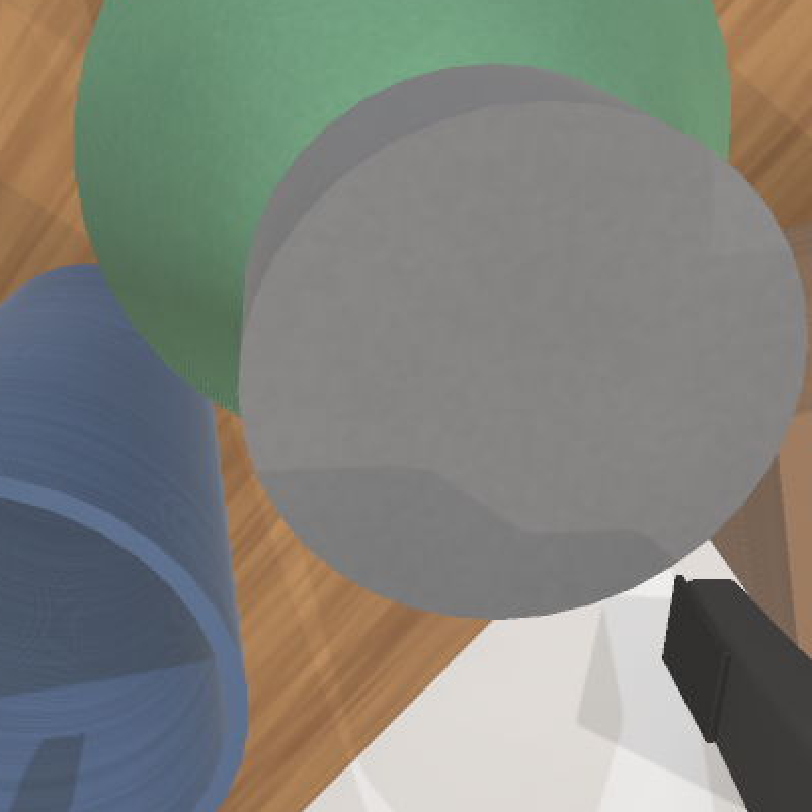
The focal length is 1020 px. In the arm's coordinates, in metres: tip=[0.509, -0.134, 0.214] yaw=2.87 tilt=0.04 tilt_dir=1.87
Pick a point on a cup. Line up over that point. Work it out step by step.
Cup: pixel (15, 592)
Where the gripper would land: (278, 282)
Gap right in the picture ≈ -0.052 m
Gap up in the picture ≈ -0.048 m
Picture right, in the arm's axes = (cos(yaw), sin(yaw)) = (cos(2.87), sin(2.87)) = (-0.963, 0.268)
Picture up, in the arm's axes = (-sin(yaw), cos(yaw)) = (-0.268, -0.963)
Move = gap right * picture right + gap up * picture up = -0.052 * (-0.963, 0.268) + (-0.048) * (-0.268, -0.963) = (0.063, 0.032) m
Target = tip + move = (0.509, -0.134) + (0.063, 0.032) = (0.572, -0.102) m
Distance to move = sqrt(0.063^2 + 0.032^2) = 0.071 m
Lined up to begin with (within 0.02 m)? 0.071 >= 0.02, so no
